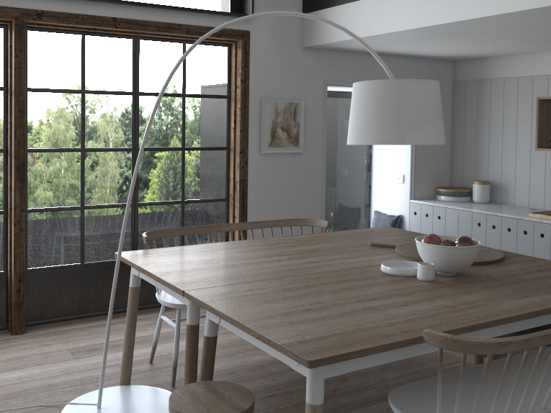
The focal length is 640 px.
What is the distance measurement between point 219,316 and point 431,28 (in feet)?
9.01

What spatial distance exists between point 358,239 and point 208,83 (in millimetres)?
1929

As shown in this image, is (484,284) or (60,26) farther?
(60,26)

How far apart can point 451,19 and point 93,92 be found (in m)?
2.59

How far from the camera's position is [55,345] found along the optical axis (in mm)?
4261

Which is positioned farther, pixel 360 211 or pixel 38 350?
pixel 360 211

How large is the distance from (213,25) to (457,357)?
3017mm

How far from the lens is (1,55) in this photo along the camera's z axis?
429 centimetres

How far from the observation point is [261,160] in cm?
536

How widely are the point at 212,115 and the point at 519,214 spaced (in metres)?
2.69

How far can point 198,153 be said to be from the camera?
17.0 ft

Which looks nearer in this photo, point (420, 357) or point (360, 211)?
point (420, 357)

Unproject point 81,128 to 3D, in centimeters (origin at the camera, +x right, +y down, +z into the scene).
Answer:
(-144, -58, 465)

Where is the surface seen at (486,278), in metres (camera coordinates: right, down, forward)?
(1.02, 0.34, 3.15)

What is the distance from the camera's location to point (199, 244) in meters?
3.85

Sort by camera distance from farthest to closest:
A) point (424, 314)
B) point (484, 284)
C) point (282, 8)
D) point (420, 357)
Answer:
point (282, 8), point (420, 357), point (484, 284), point (424, 314)

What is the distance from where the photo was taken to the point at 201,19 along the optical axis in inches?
193

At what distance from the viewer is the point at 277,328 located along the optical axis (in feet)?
7.64

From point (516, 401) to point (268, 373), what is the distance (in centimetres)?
172

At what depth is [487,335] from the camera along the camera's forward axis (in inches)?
102

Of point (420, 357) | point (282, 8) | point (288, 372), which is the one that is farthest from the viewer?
point (282, 8)

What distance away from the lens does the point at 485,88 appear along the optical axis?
617 cm

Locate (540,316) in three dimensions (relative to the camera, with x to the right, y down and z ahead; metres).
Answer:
(1.11, 0.46, 2.76)
